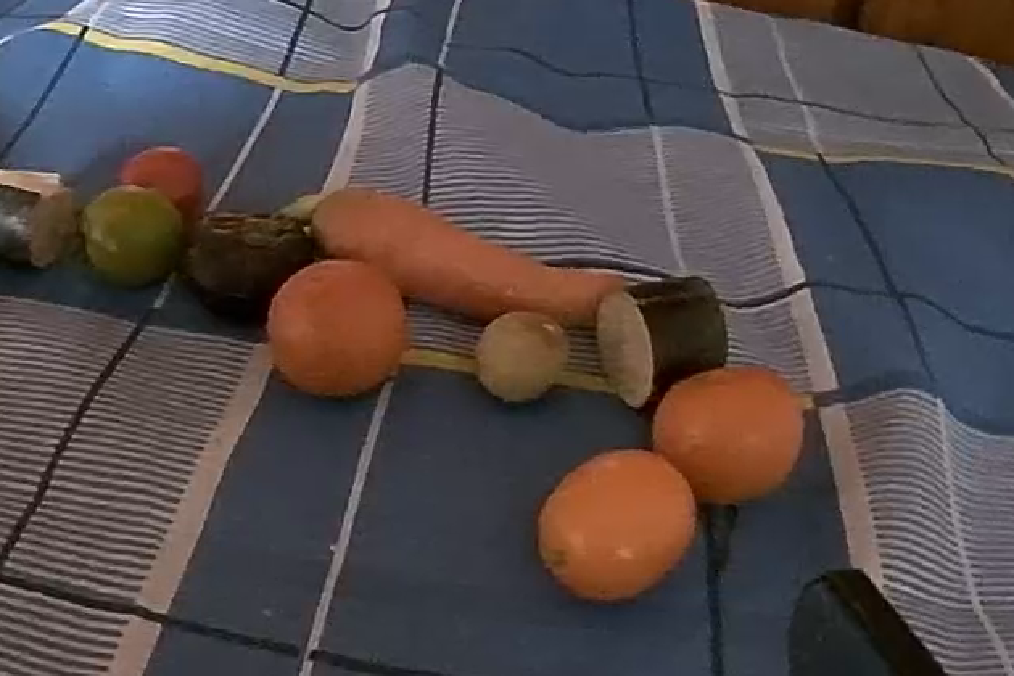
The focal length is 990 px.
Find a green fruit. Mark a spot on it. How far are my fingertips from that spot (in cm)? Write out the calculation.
Where the fingertips would meet: at (394, 555), depth ≈ 12.9 cm
Green fruit: at (134, 230), depth ≈ 30.3 cm
Ahead = object depth - fingertip depth = 30.3 - 12.9 = 17.4 cm
Right of the fingertips ≈ -8.0 cm
Down from the fingertips ≈ -5.3 cm
Straight-line distance = √(ahead² + right² + down²) = √(17.4² + (-8.0)² + (-5.3)²) = 19.9 cm
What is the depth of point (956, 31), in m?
0.51
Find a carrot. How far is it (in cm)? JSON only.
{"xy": [448, 267], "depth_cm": 30.6}
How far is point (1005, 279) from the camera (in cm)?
32.6
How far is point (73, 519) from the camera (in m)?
0.23
